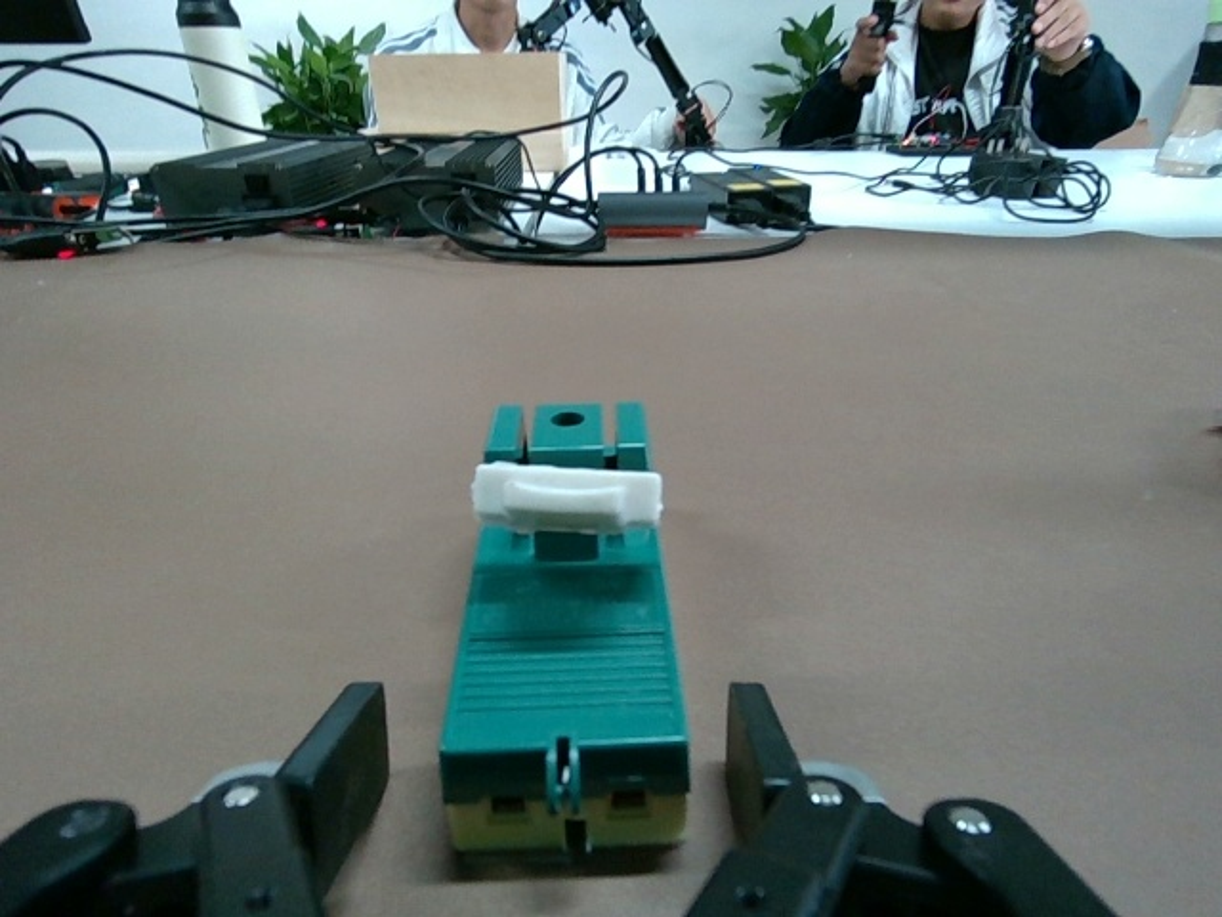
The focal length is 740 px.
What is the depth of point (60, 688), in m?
0.176
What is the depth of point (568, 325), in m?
0.408
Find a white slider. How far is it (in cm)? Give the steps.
Location: (524, 497)
Opposite edges: (471, 494), (662, 507)
Size in the image = sqrt((662 - 471)**2 + (507 - 494)**2) = 191 px
True size ~ 3.9 cm
Distance from the camera = focal length * true size / size in the image = 740 * 3.9 / 191 = 15.1 cm
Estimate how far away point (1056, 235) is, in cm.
59.0
